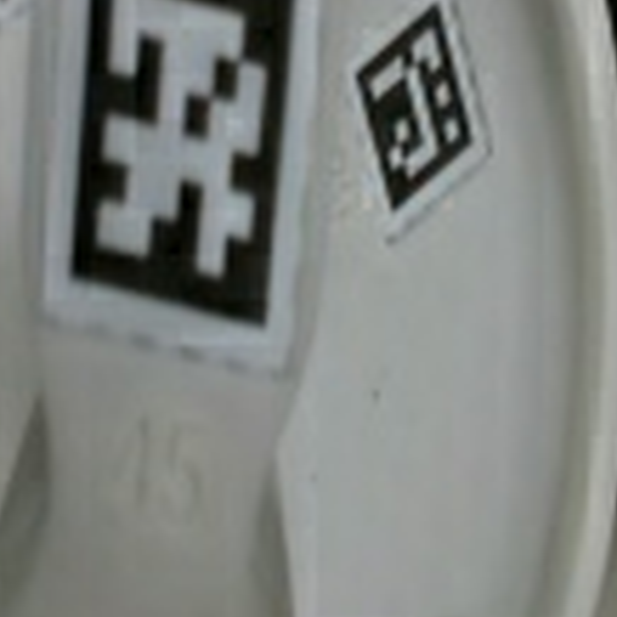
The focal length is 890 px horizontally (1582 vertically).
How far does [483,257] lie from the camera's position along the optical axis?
0.679 ft

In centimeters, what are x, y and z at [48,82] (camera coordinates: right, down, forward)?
(-2.5, -1.2, 8.5)

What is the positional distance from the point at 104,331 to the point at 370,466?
0.130 metres

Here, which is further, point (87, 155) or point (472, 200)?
point (472, 200)

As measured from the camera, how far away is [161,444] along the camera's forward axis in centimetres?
9.0

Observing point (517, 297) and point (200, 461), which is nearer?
point (200, 461)

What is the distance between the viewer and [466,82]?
20.0 cm

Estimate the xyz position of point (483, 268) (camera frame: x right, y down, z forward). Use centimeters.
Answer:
(4.0, -0.5, 20.7)

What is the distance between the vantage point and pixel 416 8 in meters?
0.196

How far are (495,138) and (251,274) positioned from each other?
125 mm

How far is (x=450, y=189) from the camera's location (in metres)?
0.204

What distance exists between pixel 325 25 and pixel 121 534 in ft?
0.115

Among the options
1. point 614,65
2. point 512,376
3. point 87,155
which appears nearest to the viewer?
point 87,155

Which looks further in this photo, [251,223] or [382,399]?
[382,399]

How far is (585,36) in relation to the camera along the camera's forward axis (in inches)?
7.47

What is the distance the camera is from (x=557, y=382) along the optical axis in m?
0.212

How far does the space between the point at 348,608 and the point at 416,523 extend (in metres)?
0.020

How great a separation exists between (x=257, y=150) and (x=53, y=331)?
0.022 meters

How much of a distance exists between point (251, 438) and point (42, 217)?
0.079ft

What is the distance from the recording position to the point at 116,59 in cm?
8.5

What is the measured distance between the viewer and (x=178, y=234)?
88 millimetres

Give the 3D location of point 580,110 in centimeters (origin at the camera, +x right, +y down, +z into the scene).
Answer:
(5.9, -2.4, 19.6)

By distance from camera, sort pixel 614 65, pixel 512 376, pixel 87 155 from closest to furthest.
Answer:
1. pixel 87 155
2. pixel 614 65
3. pixel 512 376
